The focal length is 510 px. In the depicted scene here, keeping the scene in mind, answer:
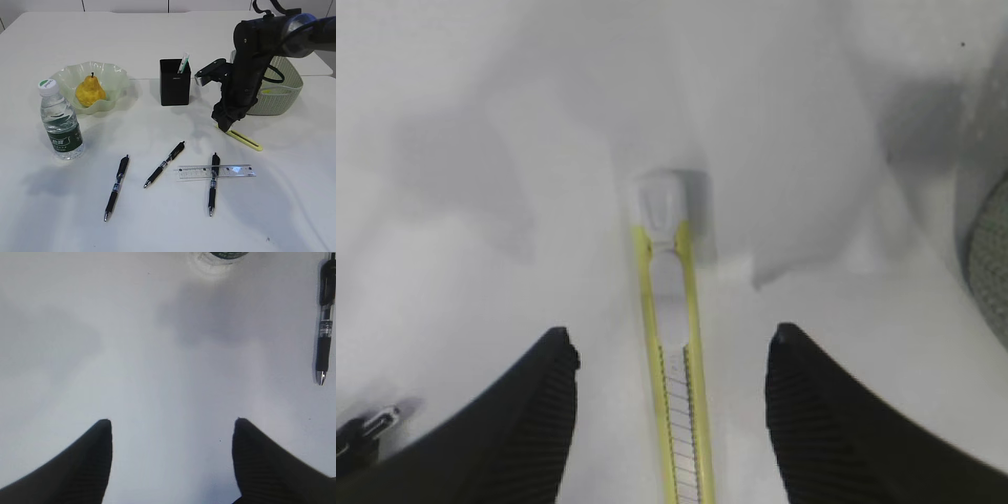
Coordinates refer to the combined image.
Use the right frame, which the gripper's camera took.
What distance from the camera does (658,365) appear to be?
0.144m

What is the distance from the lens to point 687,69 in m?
0.133

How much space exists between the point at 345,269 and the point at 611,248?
69 millimetres

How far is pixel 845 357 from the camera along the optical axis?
157mm

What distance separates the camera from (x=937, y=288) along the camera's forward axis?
15.5 cm

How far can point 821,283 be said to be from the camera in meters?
0.151

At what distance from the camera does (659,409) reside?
148 millimetres

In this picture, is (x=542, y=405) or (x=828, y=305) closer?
(x=542, y=405)

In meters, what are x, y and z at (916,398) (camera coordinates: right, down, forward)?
(0.076, 0.052, 0.163)

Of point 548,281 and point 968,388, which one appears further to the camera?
point 968,388

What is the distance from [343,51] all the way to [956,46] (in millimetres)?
156

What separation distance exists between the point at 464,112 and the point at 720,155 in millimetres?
66

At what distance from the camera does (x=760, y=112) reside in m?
0.138

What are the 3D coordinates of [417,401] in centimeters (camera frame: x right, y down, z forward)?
(-7.3, 4.8, 14.7)

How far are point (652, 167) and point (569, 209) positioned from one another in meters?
0.025

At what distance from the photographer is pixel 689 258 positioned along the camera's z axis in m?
0.140

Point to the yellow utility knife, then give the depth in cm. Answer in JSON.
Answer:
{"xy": [673, 348], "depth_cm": 14.0}

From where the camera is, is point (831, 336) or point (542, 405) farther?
point (831, 336)
